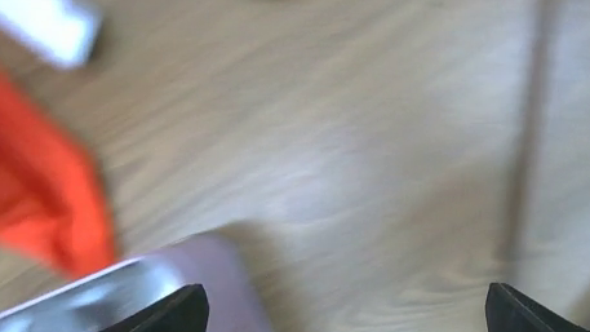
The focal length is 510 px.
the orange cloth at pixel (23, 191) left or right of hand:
Left
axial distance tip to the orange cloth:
11.9 centimeters
